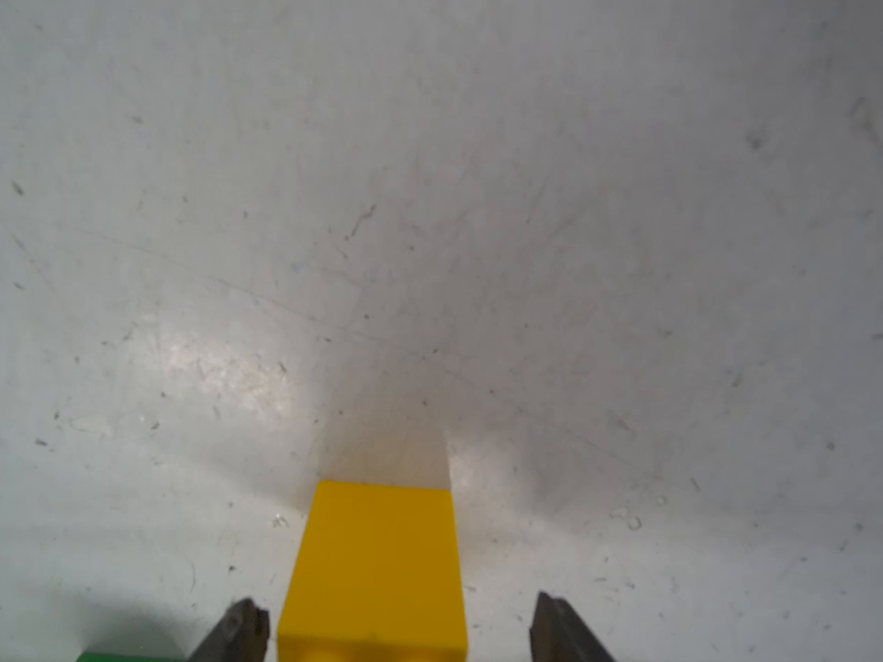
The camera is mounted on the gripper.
[INFO] tip-to-yellow lego brick at <377, 592> offset: 0.2 inches left, 0.5 inches up, 0.1 inches back
